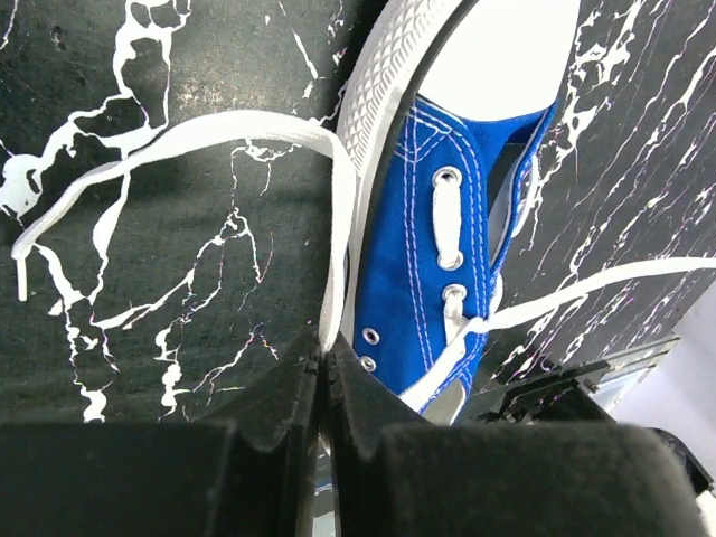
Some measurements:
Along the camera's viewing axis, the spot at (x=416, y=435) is 3.3 cm out.
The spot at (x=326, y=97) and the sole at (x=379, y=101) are 2.6 cm apart.
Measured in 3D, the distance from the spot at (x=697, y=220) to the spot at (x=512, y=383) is 22.9 cm.
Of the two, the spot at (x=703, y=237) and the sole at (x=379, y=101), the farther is the spot at (x=703, y=237).
